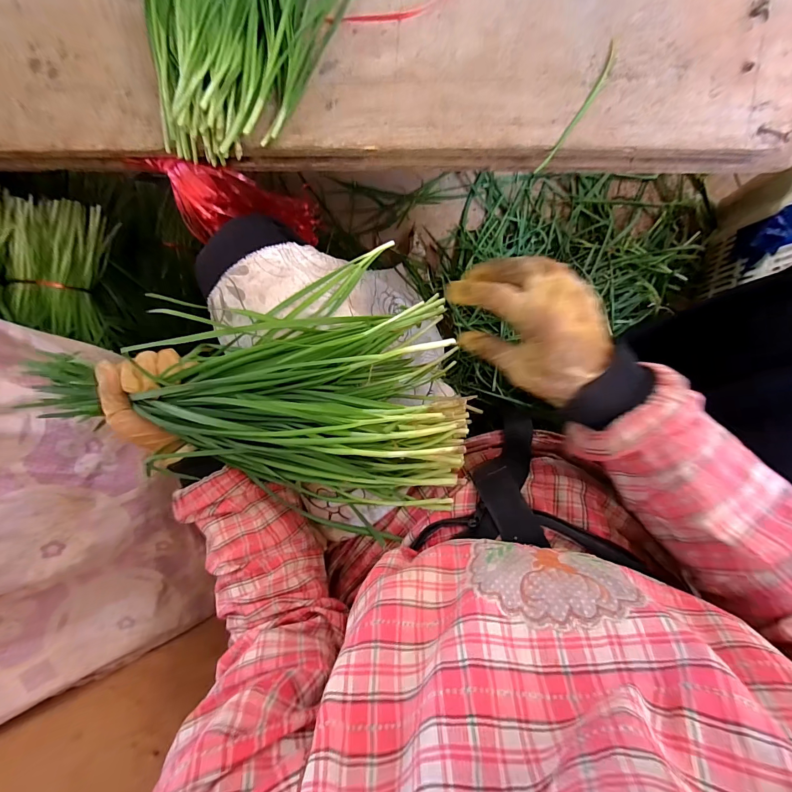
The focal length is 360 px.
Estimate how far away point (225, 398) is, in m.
0.285
